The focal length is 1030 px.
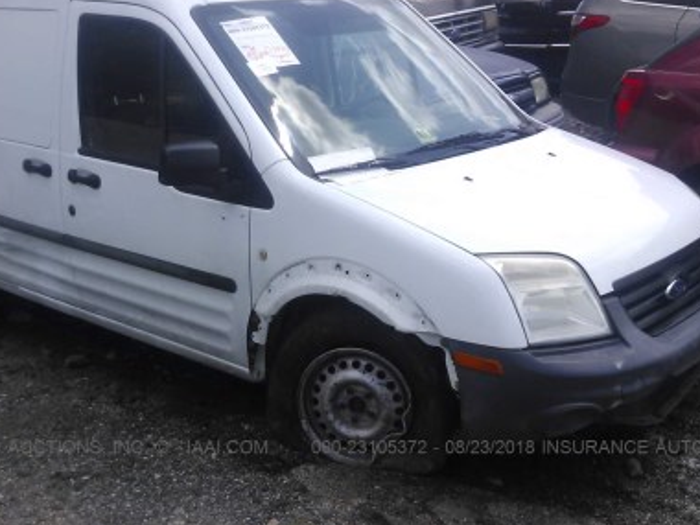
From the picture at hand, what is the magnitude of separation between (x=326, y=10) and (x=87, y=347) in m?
2.39

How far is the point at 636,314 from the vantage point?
378cm

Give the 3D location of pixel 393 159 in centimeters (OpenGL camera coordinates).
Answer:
(18, 42, -422)

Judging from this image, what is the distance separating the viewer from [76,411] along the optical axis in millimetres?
4917

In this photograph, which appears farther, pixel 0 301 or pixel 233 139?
pixel 0 301

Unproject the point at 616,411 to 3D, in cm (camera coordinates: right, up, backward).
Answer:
(93, -52, -368)

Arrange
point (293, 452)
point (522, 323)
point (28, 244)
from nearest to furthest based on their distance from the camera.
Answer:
point (522, 323) < point (293, 452) < point (28, 244)

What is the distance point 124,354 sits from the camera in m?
5.64

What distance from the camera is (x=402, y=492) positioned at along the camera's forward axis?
13.0 feet

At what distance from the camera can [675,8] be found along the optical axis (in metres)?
8.11

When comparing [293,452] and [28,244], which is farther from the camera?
[28,244]

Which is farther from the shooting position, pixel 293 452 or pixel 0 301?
pixel 0 301

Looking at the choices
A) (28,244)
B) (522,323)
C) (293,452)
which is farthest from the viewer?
(28,244)

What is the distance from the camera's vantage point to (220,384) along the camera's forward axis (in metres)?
5.22

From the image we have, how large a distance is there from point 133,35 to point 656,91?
3.21 metres

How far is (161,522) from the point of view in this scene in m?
3.87

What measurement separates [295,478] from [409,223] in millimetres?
1153

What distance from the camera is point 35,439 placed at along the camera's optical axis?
4.61 metres

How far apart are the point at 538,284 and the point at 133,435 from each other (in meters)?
2.06

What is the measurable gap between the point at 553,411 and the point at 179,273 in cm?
170

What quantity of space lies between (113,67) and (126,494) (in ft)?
6.12

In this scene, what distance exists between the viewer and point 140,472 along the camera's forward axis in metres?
4.27

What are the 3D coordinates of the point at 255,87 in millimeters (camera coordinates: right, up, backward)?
(-384, 709, -4149)
